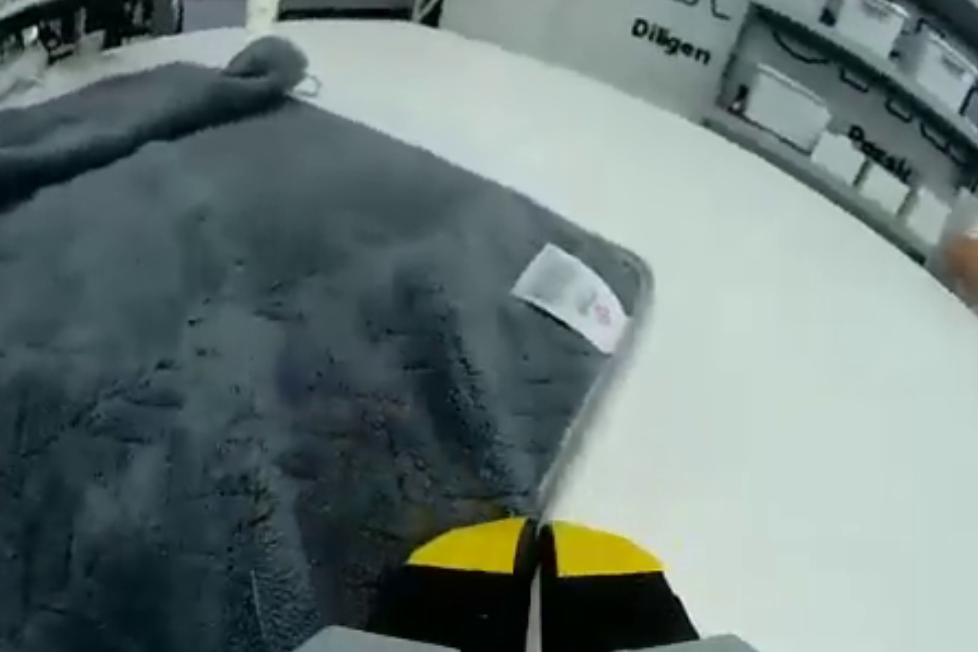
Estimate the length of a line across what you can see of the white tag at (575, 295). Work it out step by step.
Actual size ≈ 5.0 cm
Edge pixels: (529, 266), (623, 326)
Size in pixels = √((623 - 529)² + (326 - 266)²) = 112 px
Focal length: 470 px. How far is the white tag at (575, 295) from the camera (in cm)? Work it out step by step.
Distance = focal length · actual size / size in pixels = 470 · 5.0 / 112 = 21.0 cm
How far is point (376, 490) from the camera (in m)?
0.112
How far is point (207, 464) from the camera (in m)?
0.095
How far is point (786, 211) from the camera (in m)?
0.506
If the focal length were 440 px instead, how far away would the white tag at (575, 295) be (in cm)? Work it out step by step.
Distance = focal length · actual size / size in pixels = 440 · 5.0 / 112 = 19.6 cm
